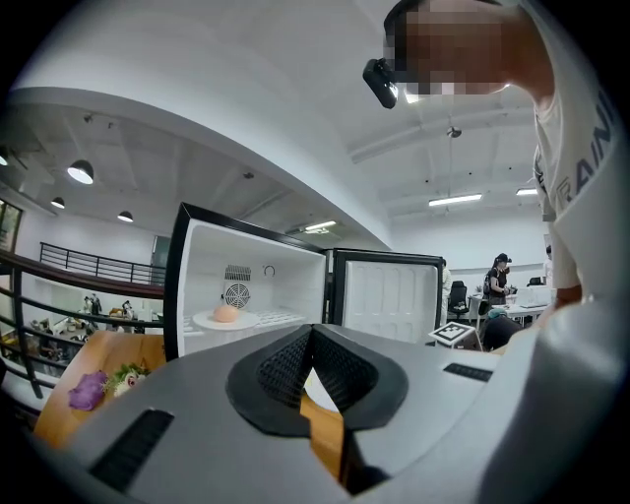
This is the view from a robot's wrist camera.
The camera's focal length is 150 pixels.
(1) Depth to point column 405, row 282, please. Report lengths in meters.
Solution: 0.44
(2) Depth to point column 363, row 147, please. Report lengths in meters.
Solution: 2.34
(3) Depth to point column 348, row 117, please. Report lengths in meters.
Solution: 1.89
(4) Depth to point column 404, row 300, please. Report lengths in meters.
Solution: 0.43
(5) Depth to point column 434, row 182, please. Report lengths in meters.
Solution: 2.76
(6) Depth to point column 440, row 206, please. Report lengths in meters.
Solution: 3.34
